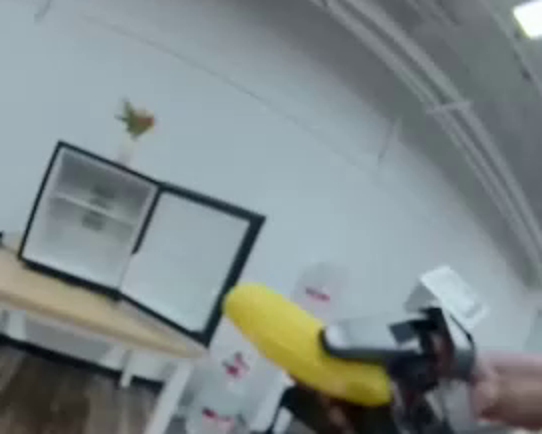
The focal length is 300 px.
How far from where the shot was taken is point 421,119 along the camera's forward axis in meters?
3.085

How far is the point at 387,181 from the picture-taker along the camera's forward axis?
2825 mm

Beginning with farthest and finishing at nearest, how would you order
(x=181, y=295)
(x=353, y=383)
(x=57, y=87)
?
(x=57, y=87)
(x=181, y=295)
(x=353, y=383)

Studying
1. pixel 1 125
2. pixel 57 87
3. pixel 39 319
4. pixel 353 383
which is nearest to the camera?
pixel 353 383

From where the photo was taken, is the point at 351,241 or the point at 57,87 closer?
the point at 57,87

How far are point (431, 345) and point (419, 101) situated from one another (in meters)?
2.715

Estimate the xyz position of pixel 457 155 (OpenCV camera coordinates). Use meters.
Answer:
(1.725, -0.626, 2.768)

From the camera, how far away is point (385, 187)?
9.224 feet

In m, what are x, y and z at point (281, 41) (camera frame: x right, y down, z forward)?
(0.112, -1.343, 2.281)

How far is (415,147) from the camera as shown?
9.946ft

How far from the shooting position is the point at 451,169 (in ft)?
11.074

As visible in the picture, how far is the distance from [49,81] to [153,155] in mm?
781

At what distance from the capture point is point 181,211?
97.6cm

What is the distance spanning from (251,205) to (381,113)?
1574mm

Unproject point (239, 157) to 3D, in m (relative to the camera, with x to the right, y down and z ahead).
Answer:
(-0.208, -0.410, 2.080)

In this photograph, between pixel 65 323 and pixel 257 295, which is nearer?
pixel 257 295

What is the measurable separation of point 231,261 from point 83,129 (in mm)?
1352

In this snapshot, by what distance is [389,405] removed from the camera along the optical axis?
0.218m

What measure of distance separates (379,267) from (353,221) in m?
0.550

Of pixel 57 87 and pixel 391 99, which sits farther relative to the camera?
pixel 391 99

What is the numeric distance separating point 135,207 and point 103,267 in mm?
380

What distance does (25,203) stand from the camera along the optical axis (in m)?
1.389

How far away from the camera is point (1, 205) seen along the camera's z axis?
1318 millimetres
